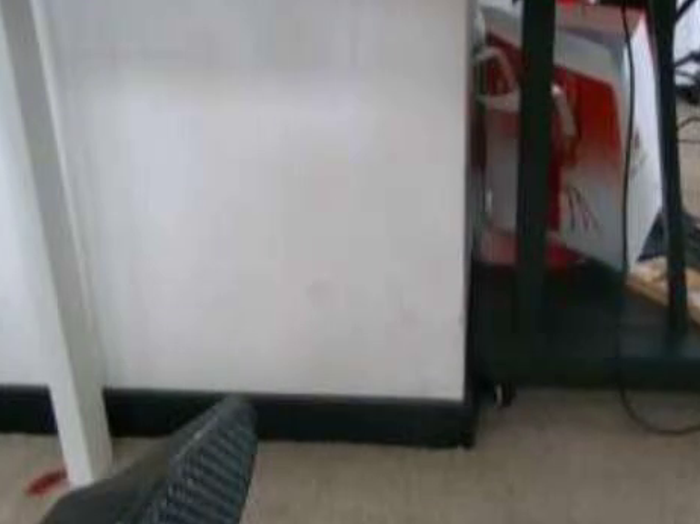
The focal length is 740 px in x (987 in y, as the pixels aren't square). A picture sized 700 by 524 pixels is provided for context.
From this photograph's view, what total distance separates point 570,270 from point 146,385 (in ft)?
2.00

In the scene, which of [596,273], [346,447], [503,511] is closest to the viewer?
[503,511]

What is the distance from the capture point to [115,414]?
958mm

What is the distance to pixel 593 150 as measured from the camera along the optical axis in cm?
96.3

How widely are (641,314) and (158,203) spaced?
628 mm

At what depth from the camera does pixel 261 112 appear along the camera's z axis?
0.83 m

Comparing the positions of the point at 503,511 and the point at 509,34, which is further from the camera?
the point at 509,34

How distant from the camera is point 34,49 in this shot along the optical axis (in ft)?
2.66

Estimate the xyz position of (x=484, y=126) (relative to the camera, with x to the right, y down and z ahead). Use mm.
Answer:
(191, -140, 1026)

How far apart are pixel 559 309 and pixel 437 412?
23.9 centimetres

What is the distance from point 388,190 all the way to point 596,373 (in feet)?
1.05

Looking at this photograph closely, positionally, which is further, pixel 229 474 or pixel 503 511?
pixel 503 511

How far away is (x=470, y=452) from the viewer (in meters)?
0.89

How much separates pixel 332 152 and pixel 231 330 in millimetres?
209

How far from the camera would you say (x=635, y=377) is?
35.07 inches

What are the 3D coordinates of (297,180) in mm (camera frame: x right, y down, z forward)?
(-51, -65, 846)

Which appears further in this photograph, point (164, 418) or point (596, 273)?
point (596, 273)

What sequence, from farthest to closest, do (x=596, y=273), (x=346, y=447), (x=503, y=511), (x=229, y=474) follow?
(x=596, y=273), (x=346, y=447), (x=503, y=511), (x=229, y=474)

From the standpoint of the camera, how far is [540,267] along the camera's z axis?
937 mm

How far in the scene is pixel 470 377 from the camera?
0.90 meters

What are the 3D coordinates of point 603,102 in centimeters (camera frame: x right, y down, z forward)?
(32.6, -15.4, 91.4)

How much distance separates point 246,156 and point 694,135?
1852 millimetres

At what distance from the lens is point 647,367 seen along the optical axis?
884mm
